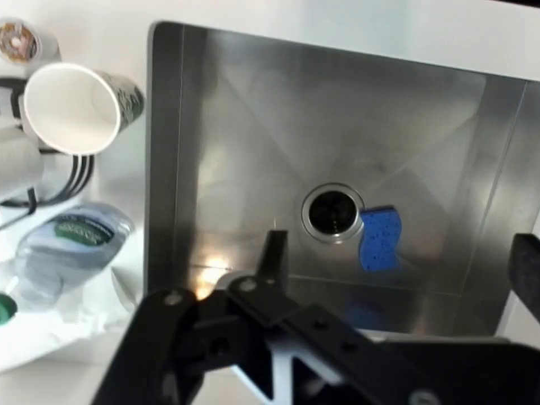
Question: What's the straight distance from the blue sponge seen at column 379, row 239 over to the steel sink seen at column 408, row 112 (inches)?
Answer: Around 9.2 in

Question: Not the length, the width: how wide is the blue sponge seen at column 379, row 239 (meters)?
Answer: Around 0.069 m

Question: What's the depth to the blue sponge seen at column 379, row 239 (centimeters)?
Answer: Around 76.0 cm

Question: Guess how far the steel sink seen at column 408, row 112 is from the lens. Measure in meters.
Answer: Around 0.698 m

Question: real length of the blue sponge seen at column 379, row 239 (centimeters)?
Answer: Around 12.2 cm

